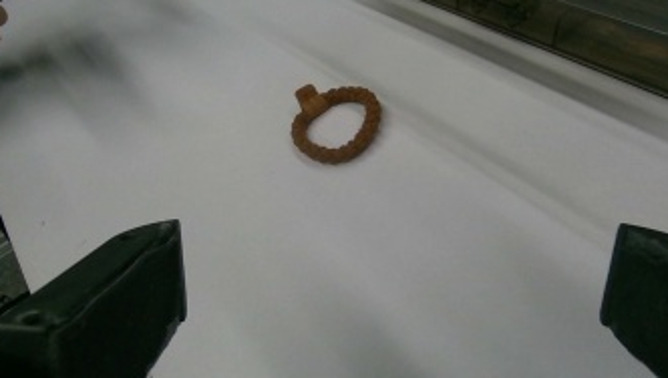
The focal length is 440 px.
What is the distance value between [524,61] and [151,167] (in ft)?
0.742

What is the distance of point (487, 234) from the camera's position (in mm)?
188

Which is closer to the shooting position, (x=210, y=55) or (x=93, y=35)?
(x=210, y=55)

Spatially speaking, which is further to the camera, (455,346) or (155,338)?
(455,346)

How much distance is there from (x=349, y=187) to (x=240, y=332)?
8.5cm

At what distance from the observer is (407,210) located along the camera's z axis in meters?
0.204

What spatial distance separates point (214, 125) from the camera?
274 mm

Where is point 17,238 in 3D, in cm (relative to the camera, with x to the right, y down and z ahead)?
(-17.8, 2.8, 24.9)

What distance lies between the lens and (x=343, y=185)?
0.222 meters

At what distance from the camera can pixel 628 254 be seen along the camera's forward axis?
0.077 meters

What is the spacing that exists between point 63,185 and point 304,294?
17.8cm

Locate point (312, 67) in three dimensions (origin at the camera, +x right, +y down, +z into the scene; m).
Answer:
(-0.014, -0.080, 0.290)

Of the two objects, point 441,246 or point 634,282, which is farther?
point 441,246

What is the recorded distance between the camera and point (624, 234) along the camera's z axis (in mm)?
79

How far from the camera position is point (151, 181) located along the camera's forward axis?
255mm

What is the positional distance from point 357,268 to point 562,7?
17.9 centimetres

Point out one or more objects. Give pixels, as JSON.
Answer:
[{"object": "bracelet", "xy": [332, 123]}]

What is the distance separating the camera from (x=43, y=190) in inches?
10.68
